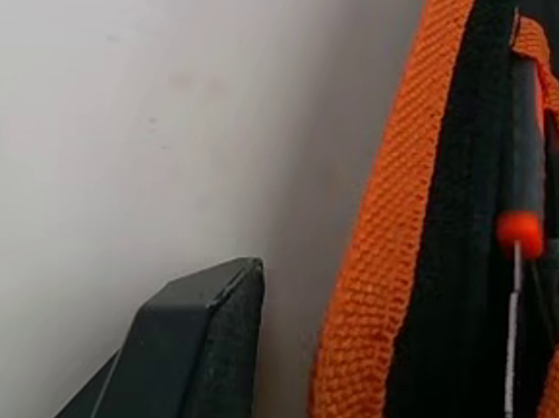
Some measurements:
Is the gap between the camera and the spot at (147, 242) smaller than 70mm?
A) Yes B) No
B
Estimate depth: the spot at (432, 148).
A) 111mm B) 54mm
A
From the camera, how far is the spot at (144, 227)?
A) 104mm B) 47mm
A
